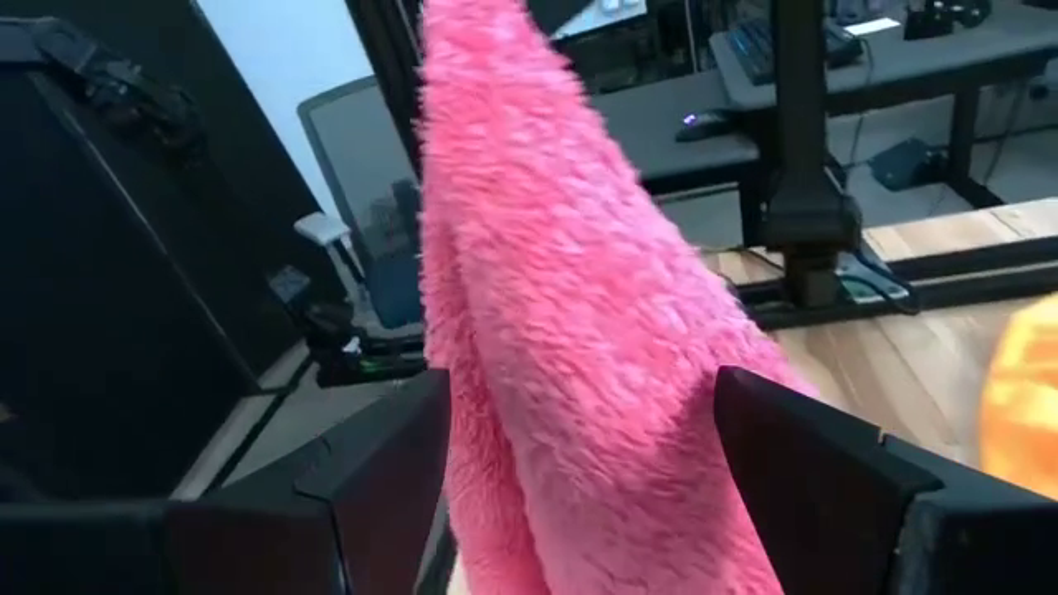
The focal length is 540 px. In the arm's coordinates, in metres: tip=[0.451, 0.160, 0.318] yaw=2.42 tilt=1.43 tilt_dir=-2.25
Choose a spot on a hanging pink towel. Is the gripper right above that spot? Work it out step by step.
Hanging pink towel: pixel (562, 331)
Going straight down, the gripper lands at: (588, 389)
Gap right in the image ≈ -0.003 m
Gap up in the image ≈ 0.003 m
Image right, in the arm's axes = (cos(yaw), sin(yaw)) = (cos(2.42), sin(2.42)) = (-0.751, 0.661)
Image up, in the arm's axes = (-sin(yaw), cos(yaw)) = (-0.661, -0.751)
Move = gap right · image right + gap up · image up = -0.003 · (-0.751, 0.661) + 0.003 · (-0.661, -0.751) = (0.000, -0.004) m
Goal = tip + move = (0.451, 0.160) + (0.000, -0.004) = (0.451, 0.156) m
Distance to move = √(0.000² + (-0.004)²) = 0.004 m
Lined up (within 0.02 m)? 0.004 < 0.02, so yes
